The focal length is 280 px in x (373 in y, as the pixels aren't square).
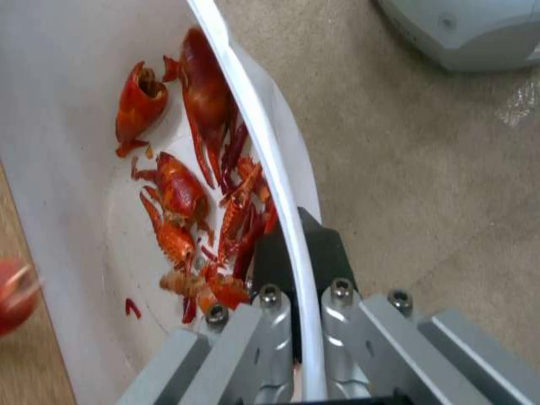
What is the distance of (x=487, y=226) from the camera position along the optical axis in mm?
652

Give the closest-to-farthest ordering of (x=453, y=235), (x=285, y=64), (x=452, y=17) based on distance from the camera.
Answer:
(x=452, y=17) < (x=453, y=235) < (x=285, y=64)

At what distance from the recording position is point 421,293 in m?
0.698

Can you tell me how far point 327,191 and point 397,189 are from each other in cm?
18.7

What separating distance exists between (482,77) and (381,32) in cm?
26.3

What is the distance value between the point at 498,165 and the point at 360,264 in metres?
0.366

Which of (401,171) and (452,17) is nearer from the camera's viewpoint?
(452,17)

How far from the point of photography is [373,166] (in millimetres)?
754

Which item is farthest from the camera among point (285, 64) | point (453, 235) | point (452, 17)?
point (285, 64)

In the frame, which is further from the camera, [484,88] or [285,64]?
[285,64]

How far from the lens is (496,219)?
64.6cm

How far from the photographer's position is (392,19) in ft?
2.269

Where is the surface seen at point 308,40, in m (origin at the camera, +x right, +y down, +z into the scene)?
(0.117, -0.378, 0.848)

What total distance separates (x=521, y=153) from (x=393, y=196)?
28.1cm

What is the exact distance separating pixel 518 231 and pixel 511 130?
0.178 meters

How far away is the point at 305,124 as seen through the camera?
0.826m

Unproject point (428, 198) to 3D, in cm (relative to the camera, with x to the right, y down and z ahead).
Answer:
(40.3, -0.8, 70.1)

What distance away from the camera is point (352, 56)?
79.4 centimetres

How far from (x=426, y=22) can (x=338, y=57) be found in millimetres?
276

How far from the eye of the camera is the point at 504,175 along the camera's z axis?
64.2cm

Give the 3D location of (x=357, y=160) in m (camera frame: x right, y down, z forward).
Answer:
(0.243, -0.089, 0.770)

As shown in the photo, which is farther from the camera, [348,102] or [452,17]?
[348,102]

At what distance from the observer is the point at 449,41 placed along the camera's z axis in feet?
1.843
